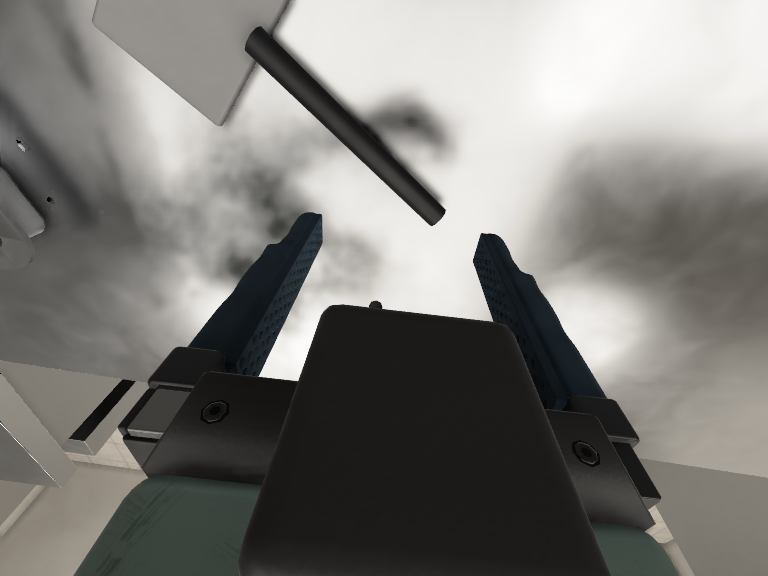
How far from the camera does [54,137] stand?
25.3 centimetres

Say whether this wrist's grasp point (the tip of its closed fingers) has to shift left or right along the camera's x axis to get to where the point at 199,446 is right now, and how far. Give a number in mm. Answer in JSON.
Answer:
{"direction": "left", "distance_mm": 38}

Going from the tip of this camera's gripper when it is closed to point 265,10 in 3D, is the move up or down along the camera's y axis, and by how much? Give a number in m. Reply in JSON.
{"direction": "up", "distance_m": 0.143}

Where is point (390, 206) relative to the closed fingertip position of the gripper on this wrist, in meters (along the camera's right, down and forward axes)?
(-0.003, -0.043, 0.102)

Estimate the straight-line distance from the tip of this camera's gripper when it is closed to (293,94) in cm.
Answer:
13.1

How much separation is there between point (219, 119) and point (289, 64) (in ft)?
0.226

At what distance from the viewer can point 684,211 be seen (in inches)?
10.08

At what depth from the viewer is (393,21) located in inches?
7.86

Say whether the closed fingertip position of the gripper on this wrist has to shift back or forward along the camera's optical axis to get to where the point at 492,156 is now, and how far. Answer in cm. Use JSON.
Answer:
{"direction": "forward", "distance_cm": 7.5}

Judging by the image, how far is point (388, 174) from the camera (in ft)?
0.763

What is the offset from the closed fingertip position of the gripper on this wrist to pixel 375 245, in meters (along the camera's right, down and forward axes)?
(-0.016, -0.013, 0.124)

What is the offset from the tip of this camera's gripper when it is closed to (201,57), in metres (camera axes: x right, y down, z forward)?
(-0.129, -0.126, 0.043)

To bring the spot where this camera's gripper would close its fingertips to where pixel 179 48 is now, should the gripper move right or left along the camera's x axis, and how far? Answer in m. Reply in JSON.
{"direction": "left", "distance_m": 0.142}

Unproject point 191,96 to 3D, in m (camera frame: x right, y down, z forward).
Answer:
(-0.135, -0.134, 0.223)

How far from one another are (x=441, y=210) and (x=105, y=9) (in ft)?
0.824

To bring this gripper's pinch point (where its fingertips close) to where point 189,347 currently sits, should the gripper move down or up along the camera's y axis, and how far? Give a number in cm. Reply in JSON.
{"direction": "down", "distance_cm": 4.1}

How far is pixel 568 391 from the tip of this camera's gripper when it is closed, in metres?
0.107

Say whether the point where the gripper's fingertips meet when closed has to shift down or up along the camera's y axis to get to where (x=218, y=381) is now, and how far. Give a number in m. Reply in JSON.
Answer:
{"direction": "down", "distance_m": 0.044}

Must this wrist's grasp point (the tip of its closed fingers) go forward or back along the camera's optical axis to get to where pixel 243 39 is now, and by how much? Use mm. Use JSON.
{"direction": "forward", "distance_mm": 36}
